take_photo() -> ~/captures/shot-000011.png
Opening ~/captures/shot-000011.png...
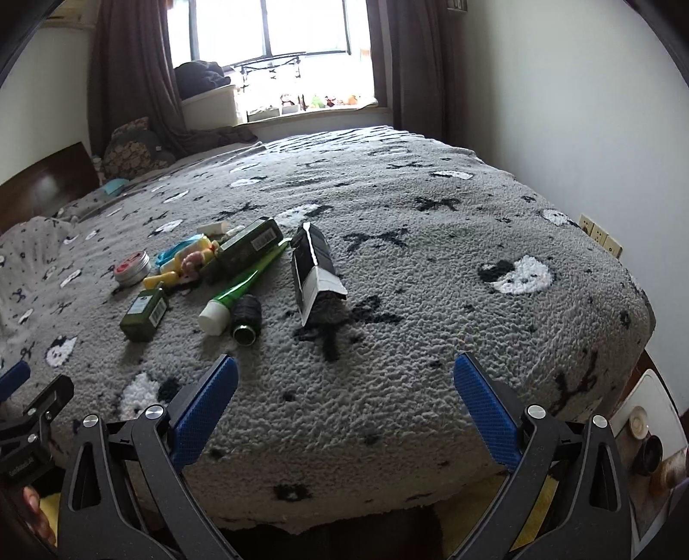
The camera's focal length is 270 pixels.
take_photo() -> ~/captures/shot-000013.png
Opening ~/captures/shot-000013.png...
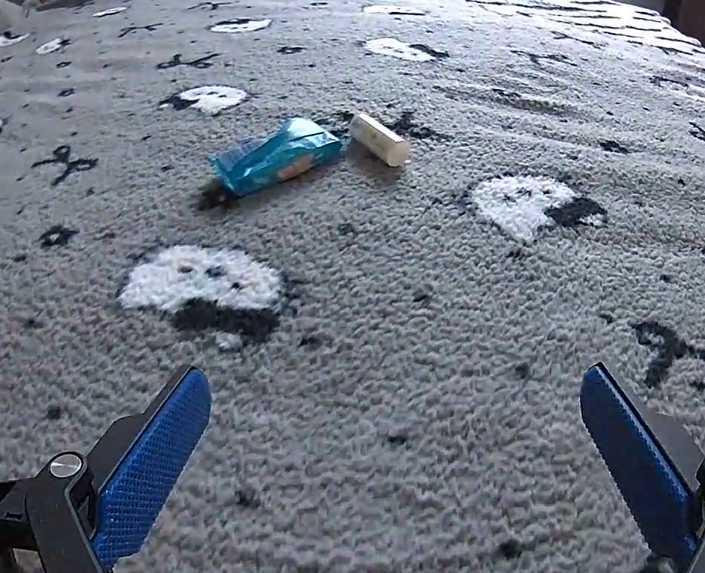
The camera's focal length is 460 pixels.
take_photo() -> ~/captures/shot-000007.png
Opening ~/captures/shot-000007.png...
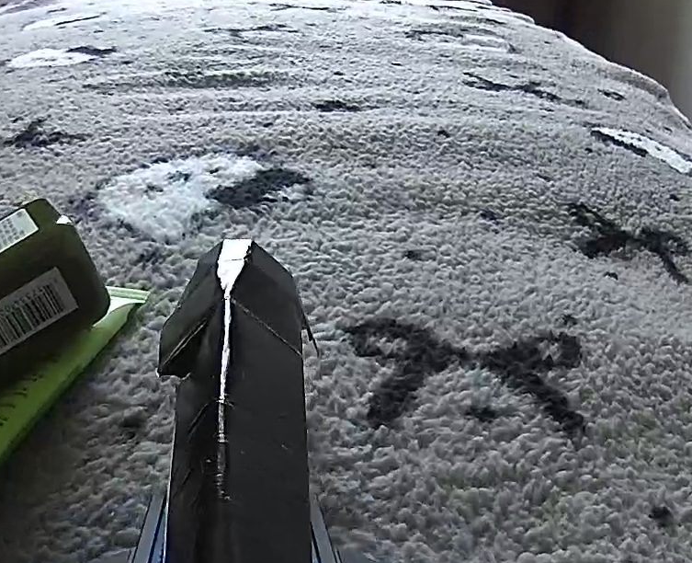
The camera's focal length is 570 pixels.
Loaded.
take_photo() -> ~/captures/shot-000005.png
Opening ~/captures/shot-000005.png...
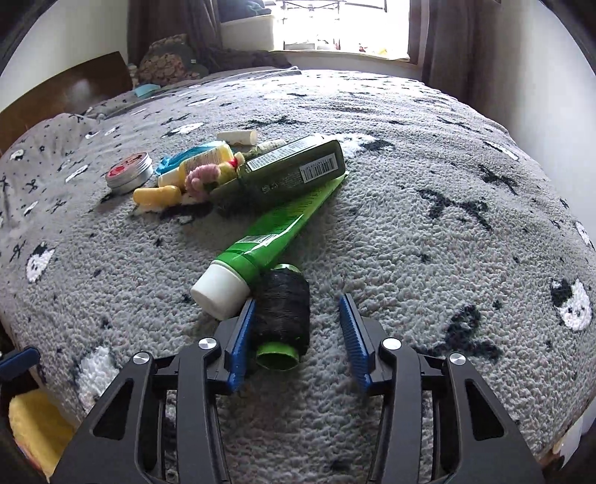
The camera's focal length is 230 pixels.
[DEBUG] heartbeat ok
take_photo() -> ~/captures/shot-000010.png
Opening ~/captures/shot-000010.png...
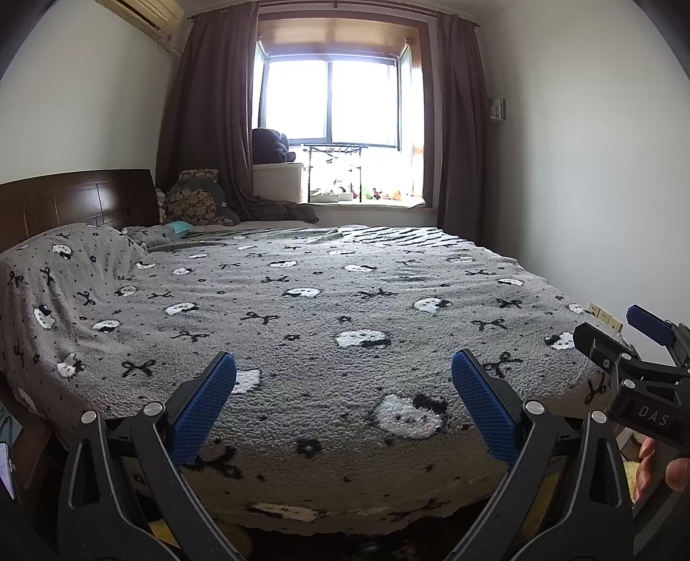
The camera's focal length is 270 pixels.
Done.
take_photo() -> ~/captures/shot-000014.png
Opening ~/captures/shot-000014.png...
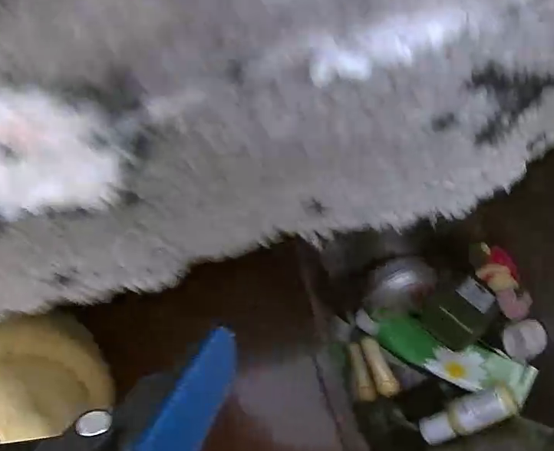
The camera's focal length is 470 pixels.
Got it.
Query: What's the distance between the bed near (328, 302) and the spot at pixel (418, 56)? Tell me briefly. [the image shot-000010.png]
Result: Around 230.1 cm.
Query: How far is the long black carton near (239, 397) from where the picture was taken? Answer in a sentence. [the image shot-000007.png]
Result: It's 10.7 cm away.
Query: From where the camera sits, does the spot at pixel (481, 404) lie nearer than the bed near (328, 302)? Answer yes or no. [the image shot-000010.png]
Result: yes
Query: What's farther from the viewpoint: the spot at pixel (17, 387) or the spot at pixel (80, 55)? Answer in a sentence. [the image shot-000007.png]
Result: The spot at pixel (80, 55) lies farther out.
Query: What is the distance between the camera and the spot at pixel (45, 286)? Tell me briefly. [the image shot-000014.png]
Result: 17.2 cm, roughly.
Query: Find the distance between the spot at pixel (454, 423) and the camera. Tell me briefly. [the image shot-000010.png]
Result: 27.7 cm or so.
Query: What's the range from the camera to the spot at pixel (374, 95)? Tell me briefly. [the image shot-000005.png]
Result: About 45.1 cm.
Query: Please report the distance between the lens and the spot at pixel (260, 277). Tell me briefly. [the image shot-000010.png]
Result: Approximately 76.7 cm.
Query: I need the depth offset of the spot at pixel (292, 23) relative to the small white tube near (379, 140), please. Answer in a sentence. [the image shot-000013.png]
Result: That's about 24.6 cm.
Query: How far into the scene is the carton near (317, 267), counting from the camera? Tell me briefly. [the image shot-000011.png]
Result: Estimated at 21.8 cm.
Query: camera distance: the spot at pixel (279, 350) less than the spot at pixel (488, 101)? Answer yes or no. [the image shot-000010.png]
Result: yes
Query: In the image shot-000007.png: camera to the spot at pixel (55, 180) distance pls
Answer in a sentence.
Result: I'd say 24.8 cm.
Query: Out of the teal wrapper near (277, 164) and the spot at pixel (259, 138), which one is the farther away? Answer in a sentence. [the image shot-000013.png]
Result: The more distant is the spot at pixel (259, 138).
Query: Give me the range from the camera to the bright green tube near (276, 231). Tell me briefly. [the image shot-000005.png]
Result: 14.0 cm.
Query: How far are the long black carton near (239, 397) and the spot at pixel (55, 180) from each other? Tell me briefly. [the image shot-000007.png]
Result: Roughly 19.9 cm in a straight line.
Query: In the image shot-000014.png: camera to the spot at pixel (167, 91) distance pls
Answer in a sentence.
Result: The camera is 10.7 cm from the spot at pixel (167, 91).
